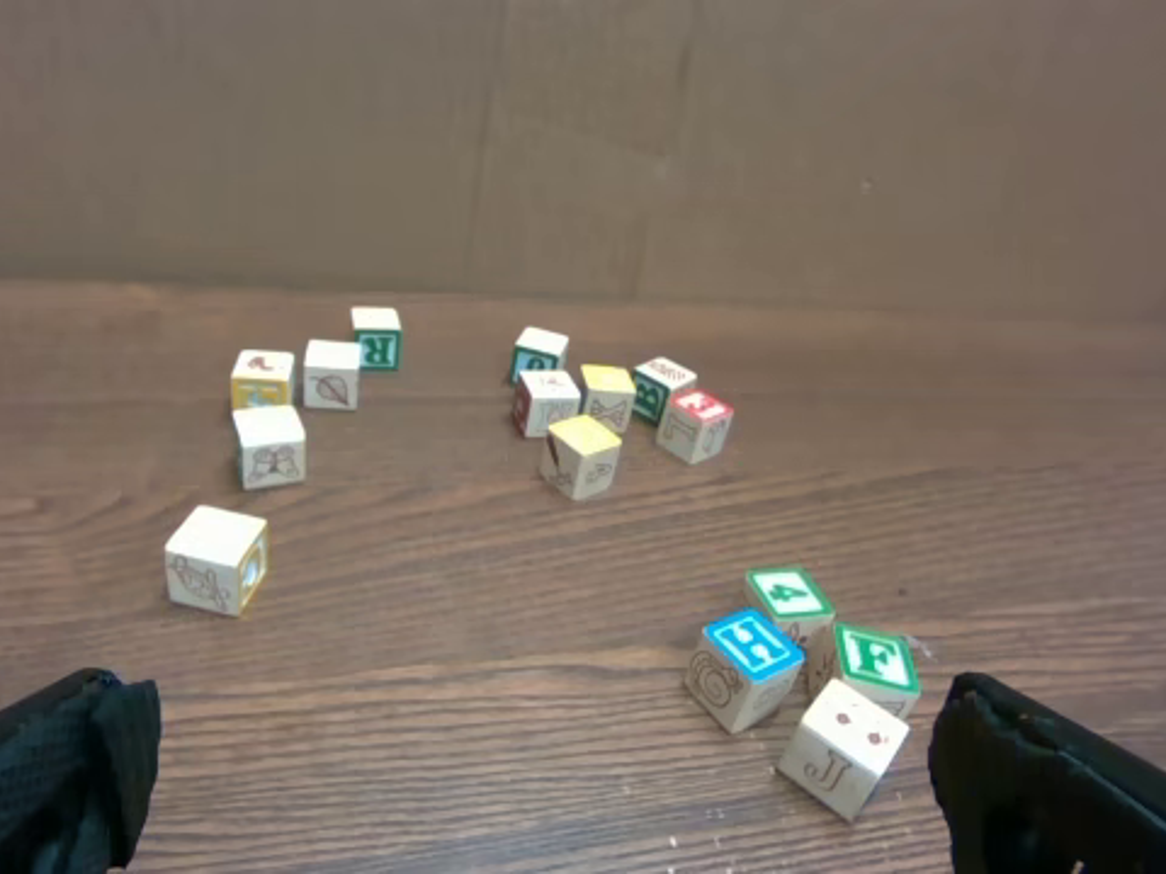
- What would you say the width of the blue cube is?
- 0.043 metres
